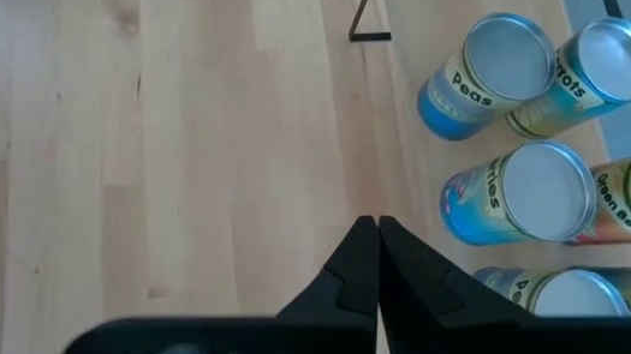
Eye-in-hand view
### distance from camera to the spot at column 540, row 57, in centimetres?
I'd estimate 27.0 cm.

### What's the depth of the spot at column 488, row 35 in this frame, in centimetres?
Maybe 27.0 cm.

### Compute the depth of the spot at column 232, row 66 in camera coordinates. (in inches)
Around 19.7 in.

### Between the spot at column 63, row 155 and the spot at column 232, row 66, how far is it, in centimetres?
That's roughly 22.3 cm.

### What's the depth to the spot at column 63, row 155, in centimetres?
Depth: 45.5 cm.

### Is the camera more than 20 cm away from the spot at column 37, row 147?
yes

